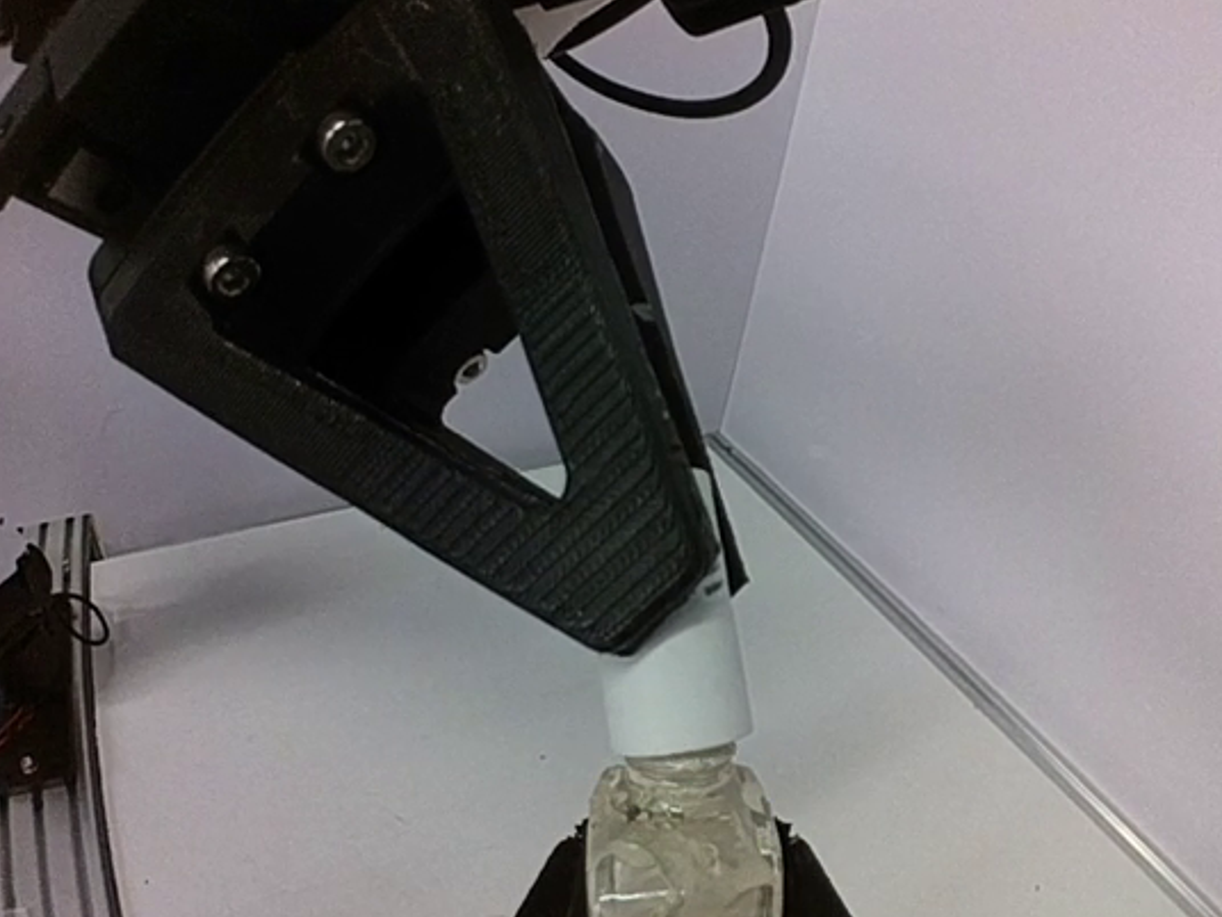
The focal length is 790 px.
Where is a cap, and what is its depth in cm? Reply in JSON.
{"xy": [675, 687], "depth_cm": 8.3}
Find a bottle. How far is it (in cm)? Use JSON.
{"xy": [680, 893], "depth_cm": 7.0}
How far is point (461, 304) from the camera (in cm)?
11.1
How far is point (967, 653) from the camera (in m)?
0.73
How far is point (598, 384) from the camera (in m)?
0.08
